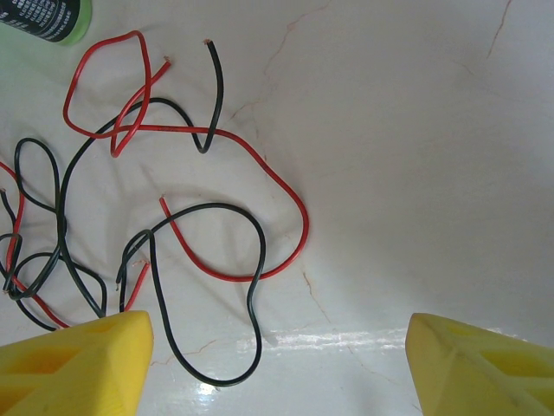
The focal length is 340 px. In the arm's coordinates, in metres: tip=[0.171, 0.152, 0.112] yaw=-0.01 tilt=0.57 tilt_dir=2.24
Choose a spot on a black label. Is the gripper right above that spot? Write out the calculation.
Black label: at (48, 19)
Going straight down, the gripper lands at: (347, 264)
Offset right in the image ~ -0.197 m
Offset up in the image ~ 0.155 m
Image right, in the arm's axes = (cos(yaw), sin(yaw)) = (cos(-0.01), sin(-0.01)) = (1.000, -0.010)
Image up, in the arm's axes = (-sin(yaw), cos(yaw)) = (0.010, 1.000)
Move = offset right * image right + offset up * image up = -0.197 * (1.000, -0.010) + 0.155 * (0.010, 1.000) = (-0.195, 0.157) m
New position = tip + move = (0.171, 0.152) + (-0.195, 0.157) = (-0.024, 0.309) m
Distance to move = sqrt((-0.195)**2 + 0.157**2) = 0.250 m
Lined up (within 0.02 m)? 0.250 >= 0.02, so no
